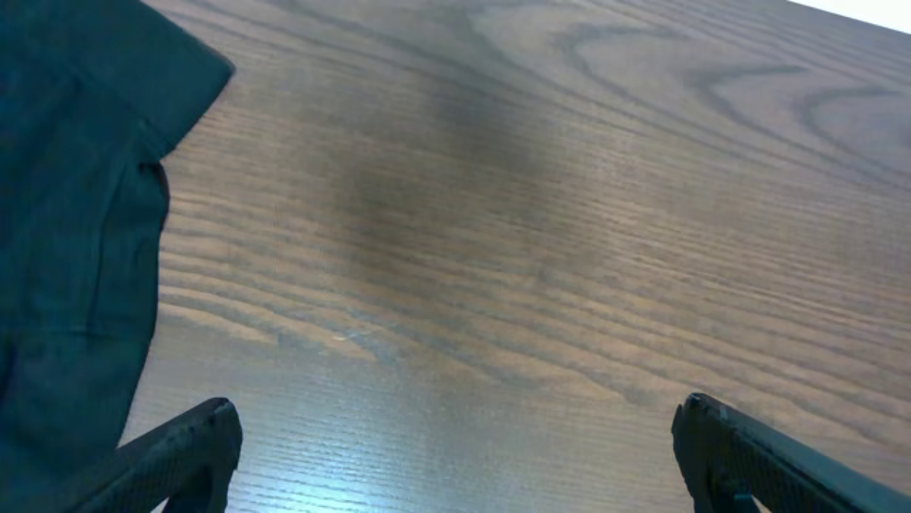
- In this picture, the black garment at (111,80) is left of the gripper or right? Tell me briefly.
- Pretty sure it's left.
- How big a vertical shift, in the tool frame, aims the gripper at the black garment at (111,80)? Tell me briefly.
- Go 4.5cm up.
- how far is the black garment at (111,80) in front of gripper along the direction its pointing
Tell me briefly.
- Around 24.0cm forward.
